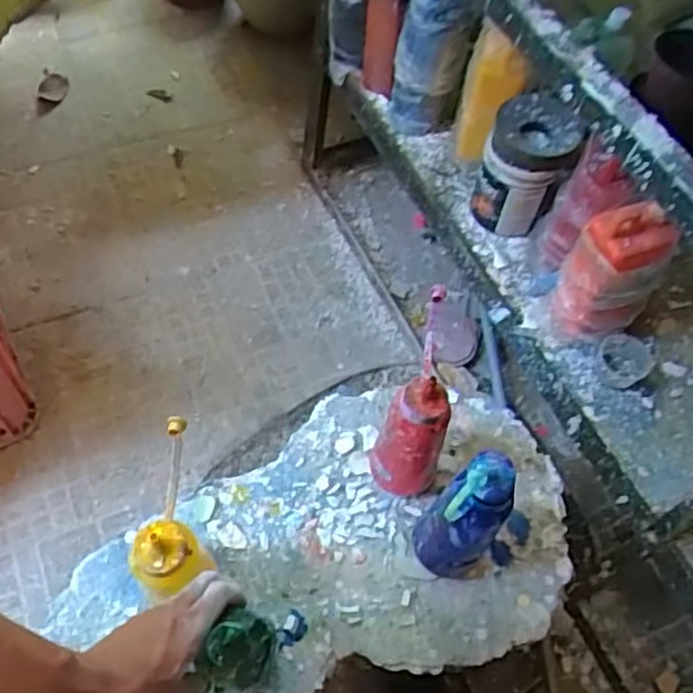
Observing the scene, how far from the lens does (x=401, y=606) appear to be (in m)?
0.750

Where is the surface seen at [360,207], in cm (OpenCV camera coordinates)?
(2.9, -29.2, 152.6)

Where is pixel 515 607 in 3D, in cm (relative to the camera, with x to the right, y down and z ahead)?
(17.5, 27.1, 75.6)

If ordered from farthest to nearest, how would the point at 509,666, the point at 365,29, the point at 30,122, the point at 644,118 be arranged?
1. the point at 30,122
2. the point at 365,29
3. the point at 509,666
4. the point at 644,118

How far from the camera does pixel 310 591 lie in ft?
2.489

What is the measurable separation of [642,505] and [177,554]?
1.929 ft

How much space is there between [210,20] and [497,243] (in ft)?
3.873

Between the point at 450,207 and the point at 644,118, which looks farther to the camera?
the point at 450,207

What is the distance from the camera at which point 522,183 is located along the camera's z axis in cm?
99.8

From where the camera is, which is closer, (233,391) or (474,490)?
(474,490)

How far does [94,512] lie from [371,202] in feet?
2.681

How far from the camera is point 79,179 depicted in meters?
1.518

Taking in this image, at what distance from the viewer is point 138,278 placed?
1.412 metres

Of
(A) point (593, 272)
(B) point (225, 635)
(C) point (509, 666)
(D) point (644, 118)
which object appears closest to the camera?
(B) point (225, 635)

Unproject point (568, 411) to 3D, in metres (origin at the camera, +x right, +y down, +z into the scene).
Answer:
(0.293, 0.085, 0.963)

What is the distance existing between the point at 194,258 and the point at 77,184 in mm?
313

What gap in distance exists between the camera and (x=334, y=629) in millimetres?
741

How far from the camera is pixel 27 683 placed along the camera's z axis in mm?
417

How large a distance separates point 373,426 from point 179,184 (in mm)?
905

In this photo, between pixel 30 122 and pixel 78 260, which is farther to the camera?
pixel 30 122

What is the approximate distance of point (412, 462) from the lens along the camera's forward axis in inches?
28.56

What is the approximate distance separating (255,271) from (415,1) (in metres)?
0.583

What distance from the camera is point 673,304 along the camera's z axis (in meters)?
1.041
